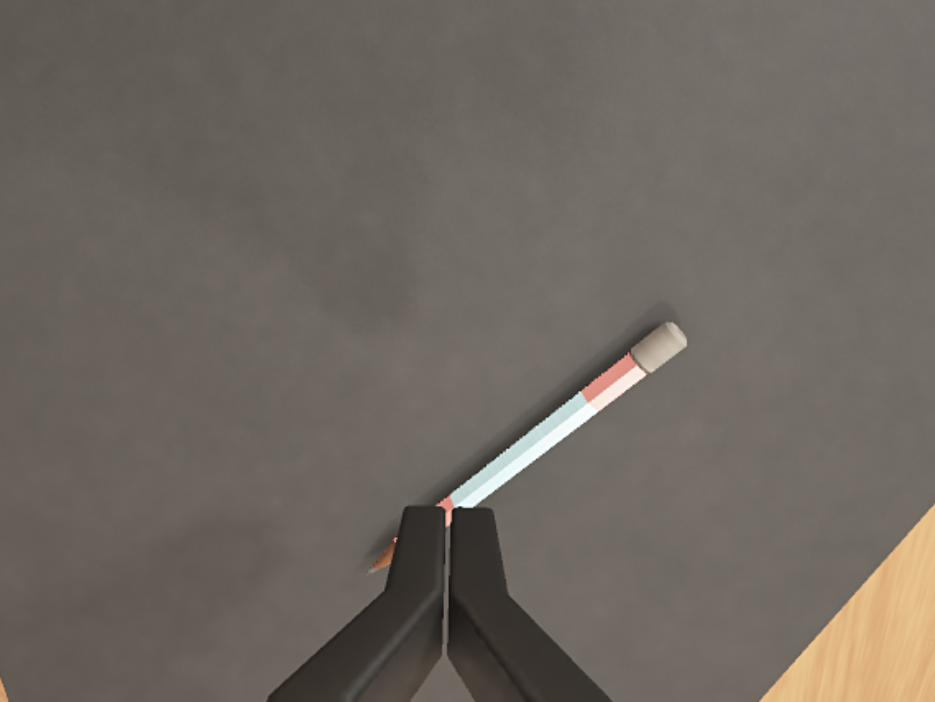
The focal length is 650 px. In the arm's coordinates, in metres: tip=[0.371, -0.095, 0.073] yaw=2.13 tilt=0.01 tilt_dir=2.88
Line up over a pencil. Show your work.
Pencil: pixel (562, 421)
Going straight down, the gripper lands at: (450, 407)
Error right in the image ~ 0.029 m
Error up in the image ~ 0.002 m
Image right, in the arm's axes = (cos(yaw), sin(yaw)) = (cos(2.13), sin(2.13)) = (-0.531, 0.848)
Image up, in the arm's axes = (-sin(yaw), cos(yaw)) = (-0.848, -0.531)
Move = error right * image right + error up * image up = 0.029 * (-0.531, 0.848) + 0.002 * (-0.848, -0.531) = (-0.017, 0.024) m
New position = tip + move = (0.371, -0.095) + (-0.017, 0.024) = (0.354, -0.071) m
Distance to move = sqrt((-0.017)**2 + 0.024**2) = 0.029 m
Lined up to begin with (within 0.02 m)? 0.029 >= 0.02, so no
